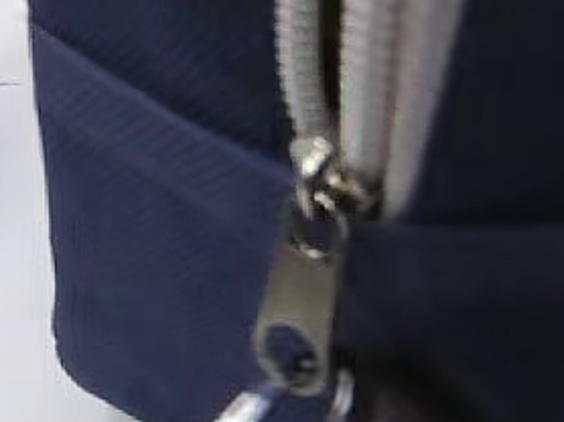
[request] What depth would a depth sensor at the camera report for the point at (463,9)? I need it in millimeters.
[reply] 83
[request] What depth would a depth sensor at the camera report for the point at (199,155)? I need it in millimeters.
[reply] 117
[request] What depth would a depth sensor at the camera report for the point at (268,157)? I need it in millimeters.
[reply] 113
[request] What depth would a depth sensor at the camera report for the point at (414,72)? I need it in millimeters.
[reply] 89
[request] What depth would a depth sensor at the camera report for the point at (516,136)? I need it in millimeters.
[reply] 93
